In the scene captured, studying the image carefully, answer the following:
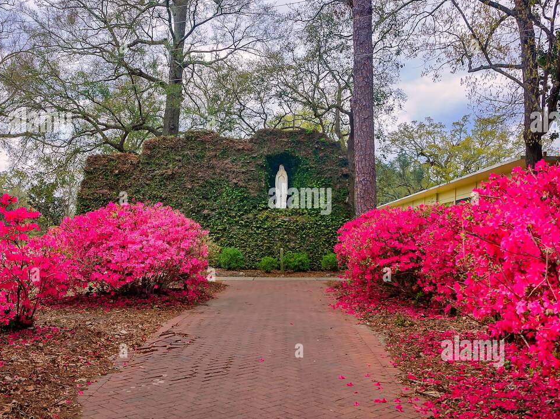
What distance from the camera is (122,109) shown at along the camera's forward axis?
21352 mm

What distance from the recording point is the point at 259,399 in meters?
4.38

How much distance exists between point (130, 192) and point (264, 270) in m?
6.91

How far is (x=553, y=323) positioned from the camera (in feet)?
8.72

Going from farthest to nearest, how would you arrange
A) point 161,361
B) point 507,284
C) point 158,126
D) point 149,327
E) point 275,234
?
point 158,126, point 275,234, point 149,327, point 161,361, point 507,284

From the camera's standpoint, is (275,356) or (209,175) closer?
(275,356)

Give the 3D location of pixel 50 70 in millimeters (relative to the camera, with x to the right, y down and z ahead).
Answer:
(-9144, -5526, 19198)

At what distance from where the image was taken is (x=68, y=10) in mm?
19776

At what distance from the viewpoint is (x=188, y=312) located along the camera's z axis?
912 cm

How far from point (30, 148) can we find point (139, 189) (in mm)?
5335

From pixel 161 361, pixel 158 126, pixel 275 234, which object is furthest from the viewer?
pixel 158 126

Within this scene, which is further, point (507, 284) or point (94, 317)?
point (94, 317)

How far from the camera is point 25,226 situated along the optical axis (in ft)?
20.7

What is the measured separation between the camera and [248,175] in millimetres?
20003

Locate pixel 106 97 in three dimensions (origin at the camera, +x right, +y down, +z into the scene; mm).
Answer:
(-7217, -4672, 19990)

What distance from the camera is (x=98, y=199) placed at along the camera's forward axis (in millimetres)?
20323

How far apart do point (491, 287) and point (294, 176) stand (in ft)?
55.6

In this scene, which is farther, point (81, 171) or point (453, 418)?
point (81, 171)

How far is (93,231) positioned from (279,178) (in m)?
12.3

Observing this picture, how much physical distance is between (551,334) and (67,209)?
2398 centimetres

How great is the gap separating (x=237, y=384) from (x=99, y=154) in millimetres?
18021

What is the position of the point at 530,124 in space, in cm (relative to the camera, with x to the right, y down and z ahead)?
(619, -210, 1133)

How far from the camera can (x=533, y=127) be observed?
35.4 feet
